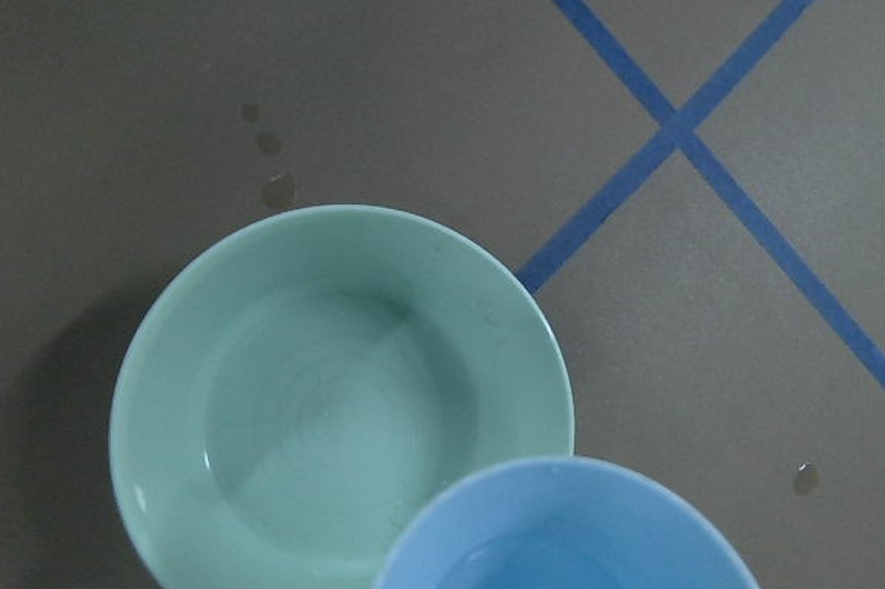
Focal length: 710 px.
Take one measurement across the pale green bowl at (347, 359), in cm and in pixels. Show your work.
Real size ≈ 11.6 cm
Edge pixels: (152, 572), (489, 255)
Size in pixels = √((489 − 152)² + (572 − 255)²) = 463 px
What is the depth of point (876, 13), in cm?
30.5
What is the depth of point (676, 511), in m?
0.150
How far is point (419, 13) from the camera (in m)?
0.248
